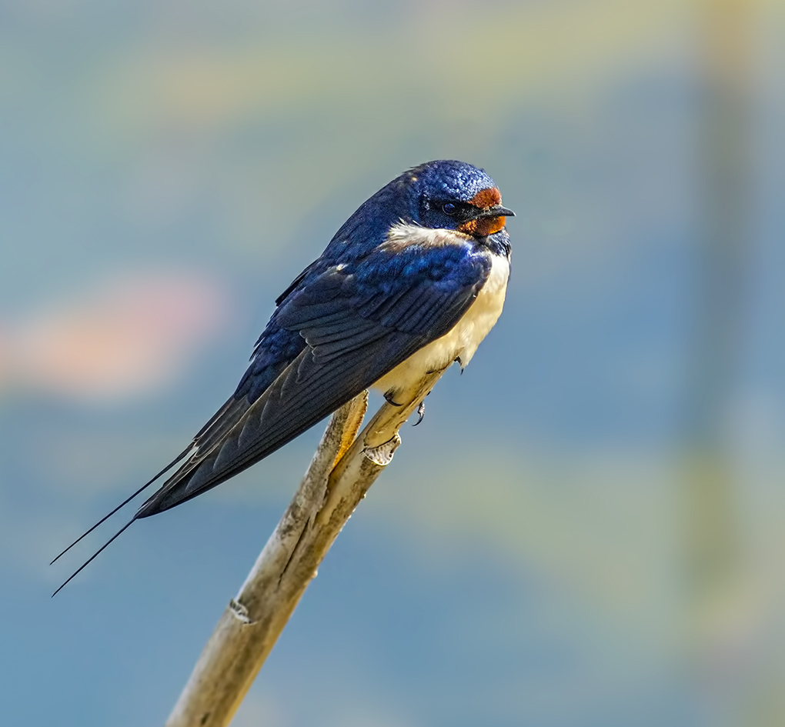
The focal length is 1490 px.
How far off is the bird from whoever took this picture, in cm? Just the number.
42.1
What's the z-distance of point 452,195 from the camera, in cm? Just the number.
43.7
At what distance from the camera does point 181,471 appear, in cm? Just the number.
39.9
Please report the distance between the lens and point 295,575. I need it in cm. Just the number.
41.5
